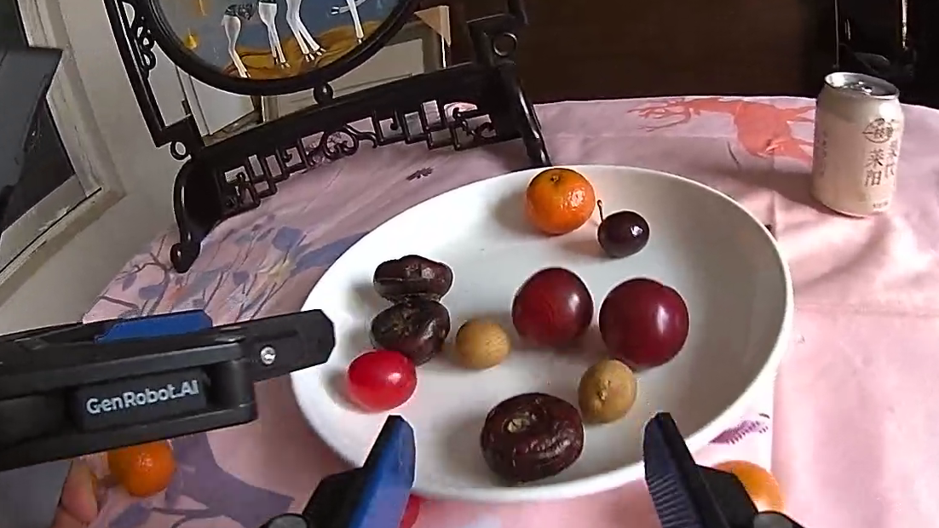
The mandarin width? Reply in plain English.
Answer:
Maybe 4.6 centimetres.
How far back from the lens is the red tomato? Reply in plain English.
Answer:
It's about 22.6 centimetres away.
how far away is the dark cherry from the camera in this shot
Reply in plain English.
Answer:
It's about 29.8 centimetres away.
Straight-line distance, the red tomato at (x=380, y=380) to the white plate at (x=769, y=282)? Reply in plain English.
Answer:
18.7 centimetres or so.
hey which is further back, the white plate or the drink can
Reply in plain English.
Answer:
the drink can
